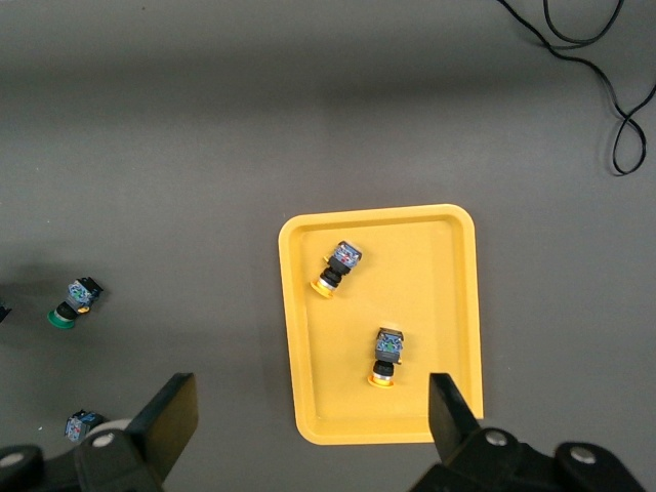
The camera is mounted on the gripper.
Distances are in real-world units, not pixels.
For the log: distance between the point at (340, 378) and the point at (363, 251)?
19.3cm
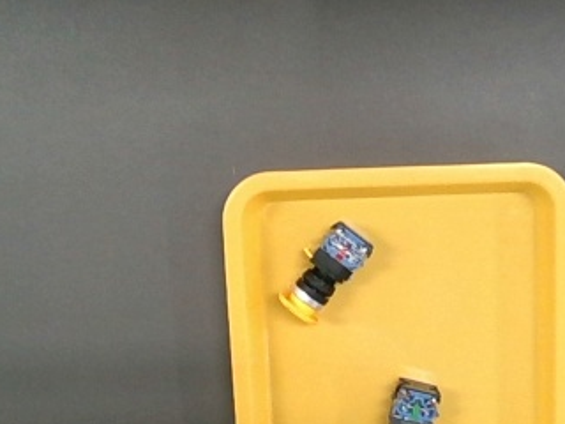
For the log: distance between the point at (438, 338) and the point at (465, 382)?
4.3cm
